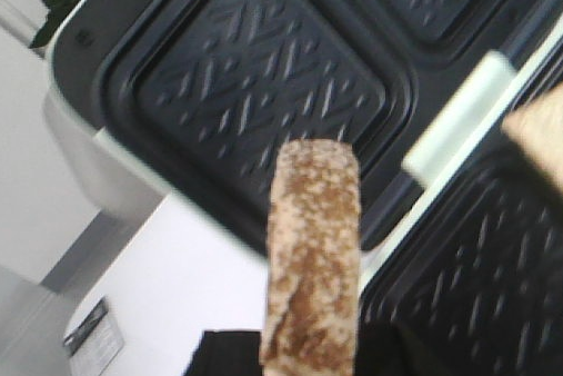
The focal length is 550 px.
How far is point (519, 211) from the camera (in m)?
0.254
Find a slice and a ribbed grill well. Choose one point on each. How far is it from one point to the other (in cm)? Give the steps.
Slice: at (312, 299), depth ≈ 9.5 cm
Ribbed grill well: at (495, 287), depth ≈ 24.0 cm
Gap in the image plane ≈ 8.7 cm
Depth gap = 24.0 − 9.5 = 14.5 cm
Total distance = √(gap in the image plane² + depth gap²) = √(8.7² + 14.5²) = 16.9 cm
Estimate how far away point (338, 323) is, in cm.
9.5
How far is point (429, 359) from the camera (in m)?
0.104
